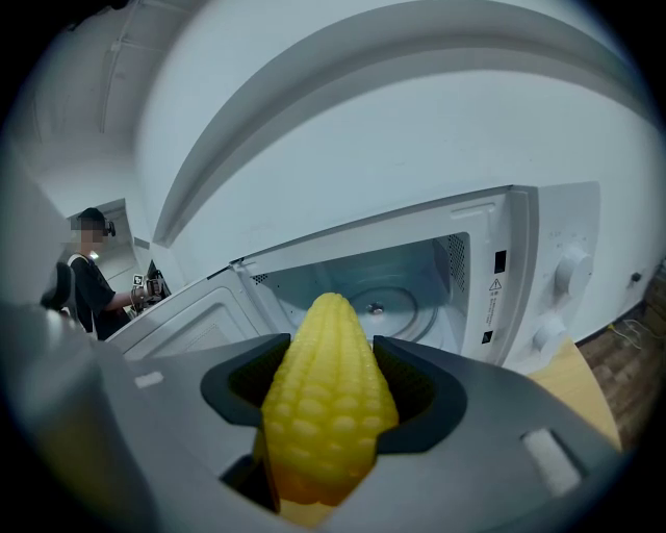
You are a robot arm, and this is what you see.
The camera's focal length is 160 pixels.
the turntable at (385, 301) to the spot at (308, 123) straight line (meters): 0.591
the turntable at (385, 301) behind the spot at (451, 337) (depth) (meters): 0.153
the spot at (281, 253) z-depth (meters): 0.181
